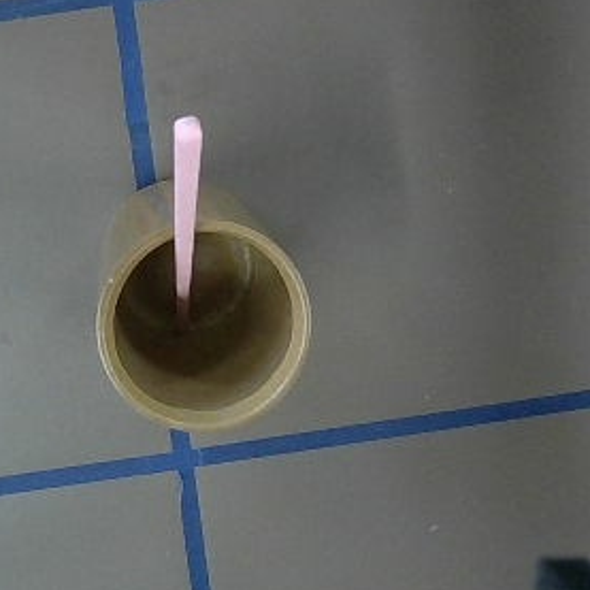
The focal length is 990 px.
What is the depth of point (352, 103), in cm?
48.7
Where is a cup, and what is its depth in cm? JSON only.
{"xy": [207, 375], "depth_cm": 42.5}
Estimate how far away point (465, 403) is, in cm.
51.7
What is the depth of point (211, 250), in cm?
48.4
